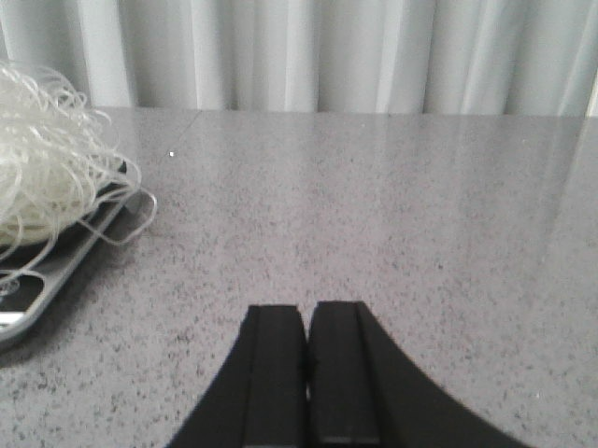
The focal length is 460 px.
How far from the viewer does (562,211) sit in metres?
0.383

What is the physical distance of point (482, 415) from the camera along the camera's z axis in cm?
19.9

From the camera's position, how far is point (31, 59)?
0.682 metres

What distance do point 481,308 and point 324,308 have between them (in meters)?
0.188

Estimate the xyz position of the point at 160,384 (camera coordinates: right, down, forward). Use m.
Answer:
(-0.066, 0.078, 0.213)

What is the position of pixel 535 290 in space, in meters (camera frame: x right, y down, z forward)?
(0.143, 0.047, 0.283)

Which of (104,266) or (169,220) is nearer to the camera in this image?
(104,266)

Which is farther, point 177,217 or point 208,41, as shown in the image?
point 208,41

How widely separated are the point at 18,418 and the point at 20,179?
4.98 inches

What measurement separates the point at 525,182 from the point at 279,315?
15.94 inches

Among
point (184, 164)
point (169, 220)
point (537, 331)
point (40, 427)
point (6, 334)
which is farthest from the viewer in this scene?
point (184, 164)

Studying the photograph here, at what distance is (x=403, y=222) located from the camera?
14.28 inches

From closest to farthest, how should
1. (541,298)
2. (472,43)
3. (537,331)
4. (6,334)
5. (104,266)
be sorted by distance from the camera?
1. (6,334)
2. (537,331)
3. (541,298)
4. (104,266)
5. (472,43)

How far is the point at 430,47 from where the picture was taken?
0.655 m

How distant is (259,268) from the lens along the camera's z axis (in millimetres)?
301

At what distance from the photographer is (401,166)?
0.477 metres

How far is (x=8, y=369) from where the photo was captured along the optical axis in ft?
0.724

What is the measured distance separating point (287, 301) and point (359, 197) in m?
0.162

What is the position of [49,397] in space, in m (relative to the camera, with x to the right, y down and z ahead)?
(-0.113, 0.082, 0.206)

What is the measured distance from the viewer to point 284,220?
14.37 inches

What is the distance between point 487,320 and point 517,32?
0.524 m

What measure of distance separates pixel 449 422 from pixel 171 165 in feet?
1.470
